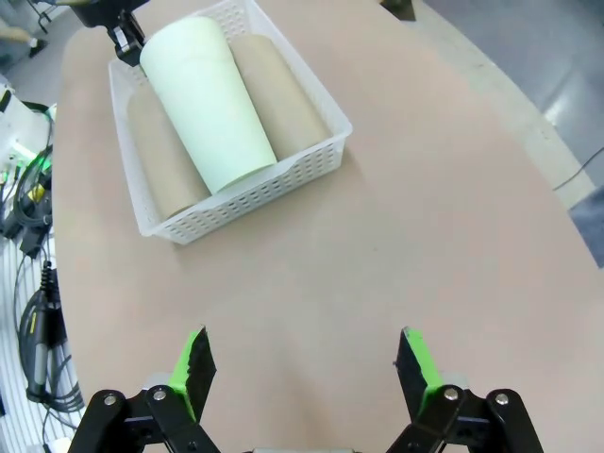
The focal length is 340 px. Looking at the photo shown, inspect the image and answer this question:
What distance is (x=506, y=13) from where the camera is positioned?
1.624 meters

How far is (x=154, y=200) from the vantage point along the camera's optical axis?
1.047 ft

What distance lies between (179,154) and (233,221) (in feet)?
0.302

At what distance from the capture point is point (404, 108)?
0.378 meters

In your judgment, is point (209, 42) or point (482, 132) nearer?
point (209, 42)

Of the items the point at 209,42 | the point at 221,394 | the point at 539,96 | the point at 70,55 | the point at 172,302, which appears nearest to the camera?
the point at 209,42

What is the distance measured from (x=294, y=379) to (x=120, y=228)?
0.270 metres

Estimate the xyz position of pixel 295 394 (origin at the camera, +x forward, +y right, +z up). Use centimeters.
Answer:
(29.2, -0.7, -14.3)

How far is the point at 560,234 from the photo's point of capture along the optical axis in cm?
30.0

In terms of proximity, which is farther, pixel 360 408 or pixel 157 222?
pixel 157 222

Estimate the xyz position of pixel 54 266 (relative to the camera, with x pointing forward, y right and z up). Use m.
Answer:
(0.539, -0.481, -0.055)

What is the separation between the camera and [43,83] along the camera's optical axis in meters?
2.011

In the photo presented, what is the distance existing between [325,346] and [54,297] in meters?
0.505

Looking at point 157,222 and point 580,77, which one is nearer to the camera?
point 157,222

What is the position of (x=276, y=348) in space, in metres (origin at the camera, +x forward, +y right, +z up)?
(0.309, -0.025, -0.103)

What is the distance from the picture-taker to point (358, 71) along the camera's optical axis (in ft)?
1.337

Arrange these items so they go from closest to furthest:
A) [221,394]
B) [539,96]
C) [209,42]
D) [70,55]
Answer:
1. [209,42]
2. [221,394]
3. [70,55]
4. [539,96]

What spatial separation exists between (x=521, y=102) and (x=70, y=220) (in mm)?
1830

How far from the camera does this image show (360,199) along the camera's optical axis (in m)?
0.346

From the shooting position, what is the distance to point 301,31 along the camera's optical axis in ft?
1.482

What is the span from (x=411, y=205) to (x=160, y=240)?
274 millimetres

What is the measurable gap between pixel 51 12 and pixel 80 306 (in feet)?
13.789

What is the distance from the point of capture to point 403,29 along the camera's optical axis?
42.8cm
